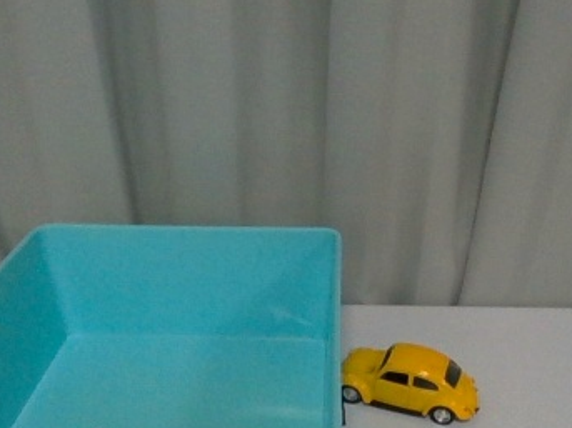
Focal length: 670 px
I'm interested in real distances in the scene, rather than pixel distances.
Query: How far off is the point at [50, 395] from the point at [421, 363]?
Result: 27.9 cm
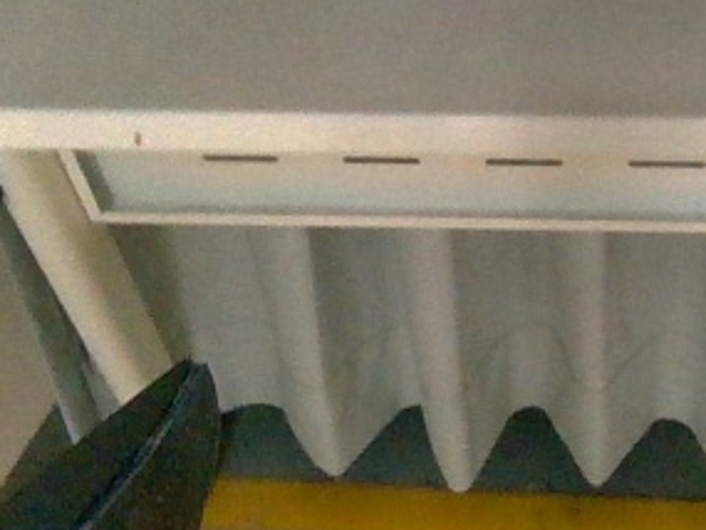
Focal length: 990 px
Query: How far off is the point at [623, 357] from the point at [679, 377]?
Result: 5.0 cm
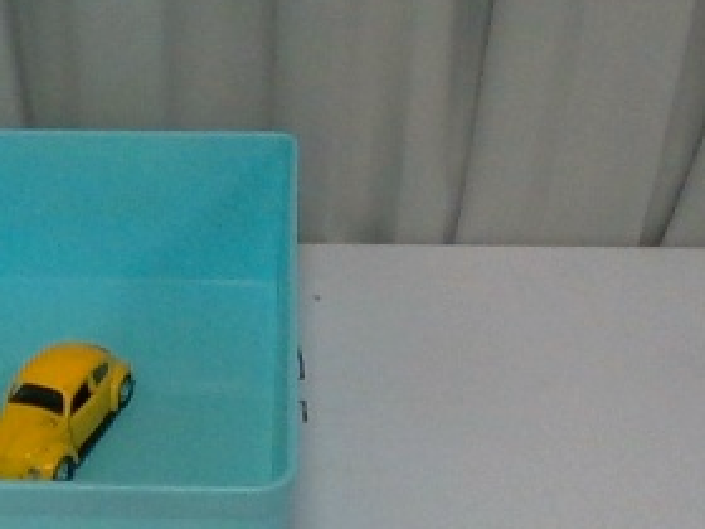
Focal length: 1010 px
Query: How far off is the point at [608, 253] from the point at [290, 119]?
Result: 26.7 cm
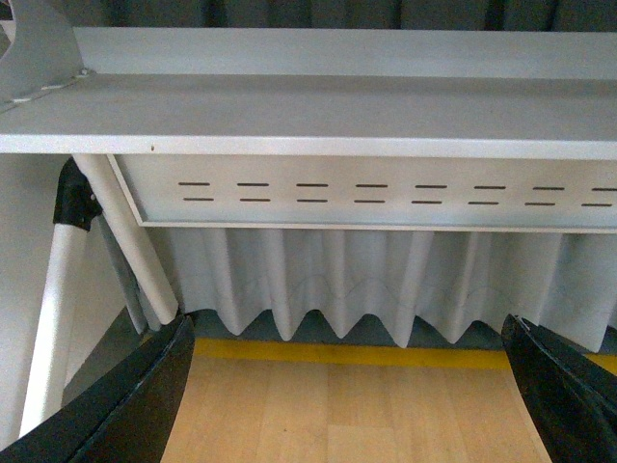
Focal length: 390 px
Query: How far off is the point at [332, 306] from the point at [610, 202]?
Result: 49.3 cm
